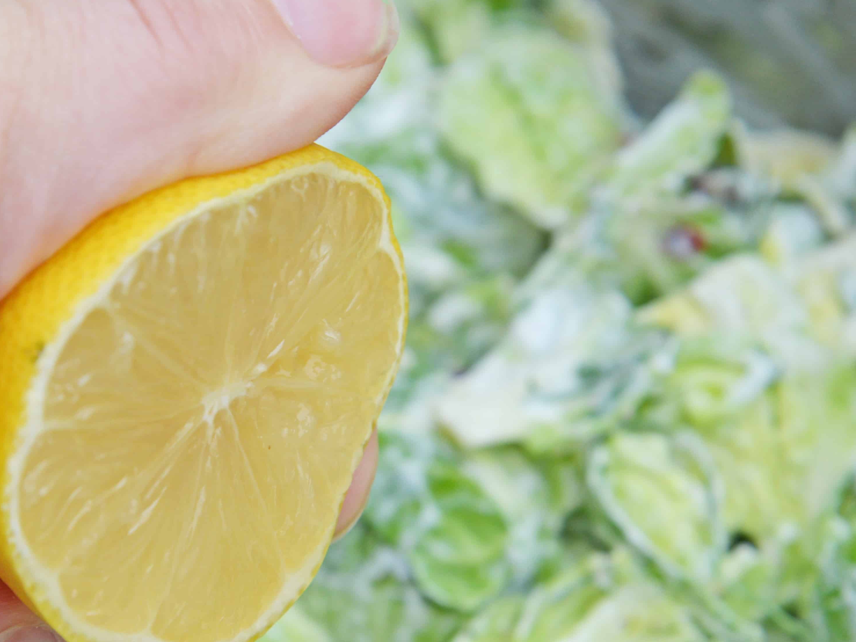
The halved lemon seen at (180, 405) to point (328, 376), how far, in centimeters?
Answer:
2.0 cm
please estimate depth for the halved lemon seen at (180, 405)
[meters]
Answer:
0.158 m
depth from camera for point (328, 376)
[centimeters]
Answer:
17.0 cm
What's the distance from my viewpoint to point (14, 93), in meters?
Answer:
0.138 m
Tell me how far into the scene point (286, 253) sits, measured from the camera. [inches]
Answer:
6.1 in
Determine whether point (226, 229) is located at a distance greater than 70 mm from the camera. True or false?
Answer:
true
